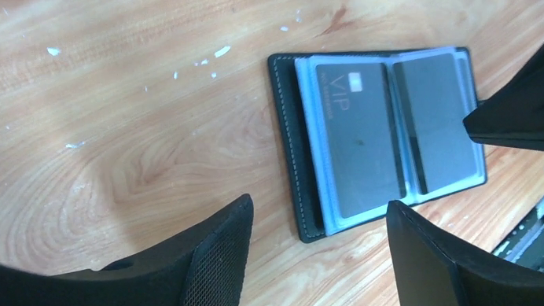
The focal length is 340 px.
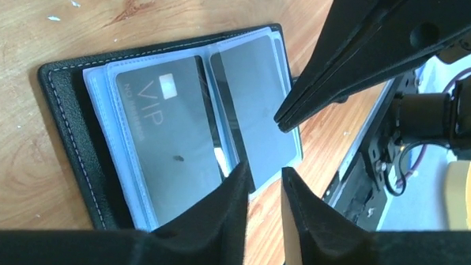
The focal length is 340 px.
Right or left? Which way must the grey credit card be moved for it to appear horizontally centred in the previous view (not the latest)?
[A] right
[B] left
B
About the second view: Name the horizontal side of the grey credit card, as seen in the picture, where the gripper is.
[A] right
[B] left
A
